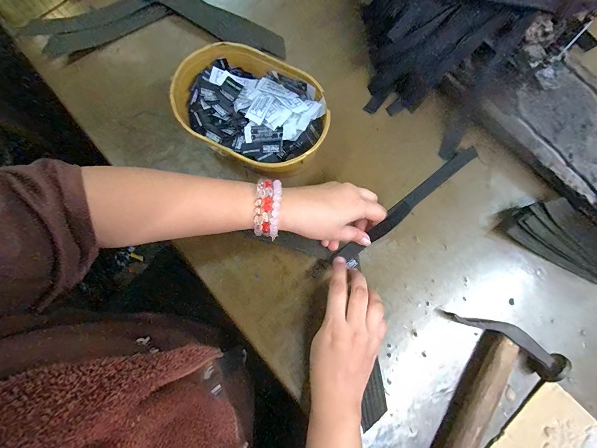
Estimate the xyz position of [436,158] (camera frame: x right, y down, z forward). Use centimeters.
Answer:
(18.5, -8.7, 37.8)

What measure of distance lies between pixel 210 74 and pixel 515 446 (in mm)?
553

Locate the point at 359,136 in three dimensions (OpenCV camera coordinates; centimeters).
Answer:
(8.2, -11.8, 38.2)

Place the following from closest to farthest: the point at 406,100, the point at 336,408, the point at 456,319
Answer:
the point at 336,408, the point at 456,319, the point at 406,100

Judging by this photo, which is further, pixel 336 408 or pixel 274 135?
pixel 274 135

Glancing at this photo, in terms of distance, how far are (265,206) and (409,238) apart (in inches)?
7.26

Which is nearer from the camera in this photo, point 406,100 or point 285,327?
point 285,327

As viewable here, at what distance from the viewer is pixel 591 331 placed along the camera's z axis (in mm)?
333

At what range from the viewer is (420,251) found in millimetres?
344

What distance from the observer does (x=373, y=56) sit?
0.375 metres

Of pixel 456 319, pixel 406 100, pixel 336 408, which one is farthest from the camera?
pixel 406 100

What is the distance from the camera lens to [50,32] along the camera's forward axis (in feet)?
1.327

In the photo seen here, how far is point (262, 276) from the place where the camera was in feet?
1.150

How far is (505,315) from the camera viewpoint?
1.094 ft

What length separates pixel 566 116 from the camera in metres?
0.344

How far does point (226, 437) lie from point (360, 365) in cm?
13.8

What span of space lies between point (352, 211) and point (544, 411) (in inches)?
12.21

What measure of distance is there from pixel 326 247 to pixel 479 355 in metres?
0.208

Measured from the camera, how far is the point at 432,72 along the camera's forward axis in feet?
1.186

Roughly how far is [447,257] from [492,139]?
0.531 ft

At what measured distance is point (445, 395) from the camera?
1.041 feet

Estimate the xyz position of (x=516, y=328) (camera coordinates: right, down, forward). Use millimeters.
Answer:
(242, 116, 315)

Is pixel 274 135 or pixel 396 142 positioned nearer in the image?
pixel 274 135
